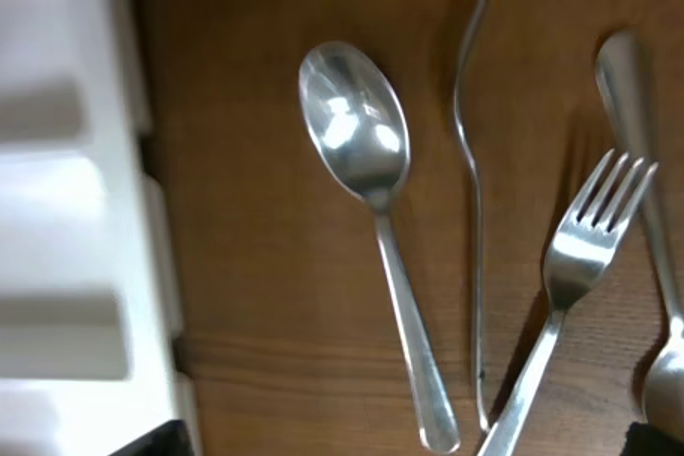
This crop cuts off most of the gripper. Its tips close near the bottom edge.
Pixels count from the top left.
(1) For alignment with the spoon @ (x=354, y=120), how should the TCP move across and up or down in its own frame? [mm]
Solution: In the gripper's own frame, pointing the fingers straight at the spoon @ (x=354, y=120) calls for a shift of 23 millimeters to the left and 42 millimeters up.
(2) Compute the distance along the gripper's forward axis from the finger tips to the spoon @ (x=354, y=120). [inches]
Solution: About 5.6 inches along the axis.
